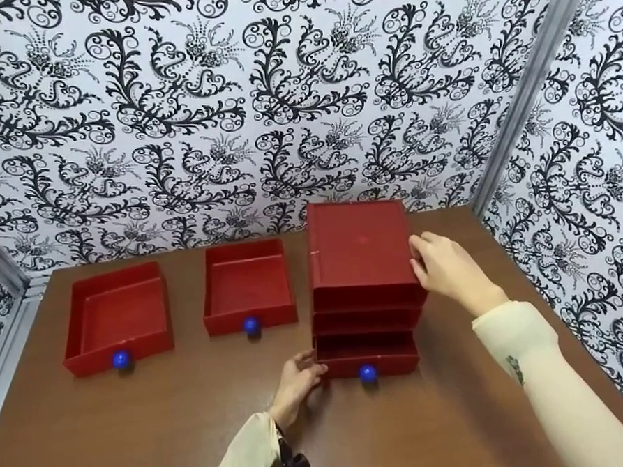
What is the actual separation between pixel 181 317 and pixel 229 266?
0.517 feet

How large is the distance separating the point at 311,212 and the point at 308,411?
35.5 cm

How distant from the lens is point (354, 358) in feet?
2.13

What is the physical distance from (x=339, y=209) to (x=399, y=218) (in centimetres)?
11.5

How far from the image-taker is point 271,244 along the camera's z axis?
0.87 metres

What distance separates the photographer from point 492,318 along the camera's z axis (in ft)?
1.49

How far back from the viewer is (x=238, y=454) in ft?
1.59

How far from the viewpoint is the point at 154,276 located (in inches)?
31.01

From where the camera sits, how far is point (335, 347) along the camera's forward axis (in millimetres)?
714

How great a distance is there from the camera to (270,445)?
49.9cm

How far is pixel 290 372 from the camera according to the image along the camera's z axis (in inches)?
23.62

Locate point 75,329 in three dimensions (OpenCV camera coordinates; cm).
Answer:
(-49.4, 20.1, 75.1)

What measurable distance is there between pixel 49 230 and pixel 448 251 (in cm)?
82.1

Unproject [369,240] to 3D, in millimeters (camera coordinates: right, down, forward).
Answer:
(103, 13, 647)

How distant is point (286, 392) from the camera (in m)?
0.55

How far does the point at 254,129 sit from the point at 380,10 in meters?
0.30

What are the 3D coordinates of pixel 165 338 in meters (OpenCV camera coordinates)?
(-0.285, 0.205, 0.708)
